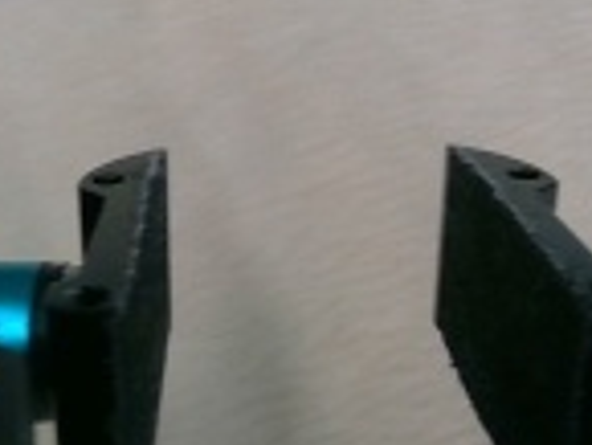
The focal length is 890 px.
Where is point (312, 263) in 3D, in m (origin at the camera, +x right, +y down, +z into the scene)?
(0.003, 0.008, 0.173)

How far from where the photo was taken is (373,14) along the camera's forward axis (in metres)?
0.21

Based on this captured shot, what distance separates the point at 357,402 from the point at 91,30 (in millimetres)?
104

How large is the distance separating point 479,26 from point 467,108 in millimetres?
23

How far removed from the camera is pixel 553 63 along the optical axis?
0.20m

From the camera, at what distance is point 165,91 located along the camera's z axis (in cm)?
19.2

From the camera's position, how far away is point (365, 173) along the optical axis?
18.4 centimetres

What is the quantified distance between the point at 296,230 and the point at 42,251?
0.165 feet

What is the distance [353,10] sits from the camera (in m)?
0.21

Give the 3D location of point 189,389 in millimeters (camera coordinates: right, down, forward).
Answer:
(-19, 30, 160)

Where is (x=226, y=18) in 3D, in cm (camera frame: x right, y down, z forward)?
(-1.6, -4.7, 20.4)

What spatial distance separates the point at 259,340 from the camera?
6.48 inches

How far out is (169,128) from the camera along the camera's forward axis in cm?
18.7

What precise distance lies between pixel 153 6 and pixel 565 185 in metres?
0.10

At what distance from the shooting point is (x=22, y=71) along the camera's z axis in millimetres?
194

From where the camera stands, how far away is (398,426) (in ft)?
0.52
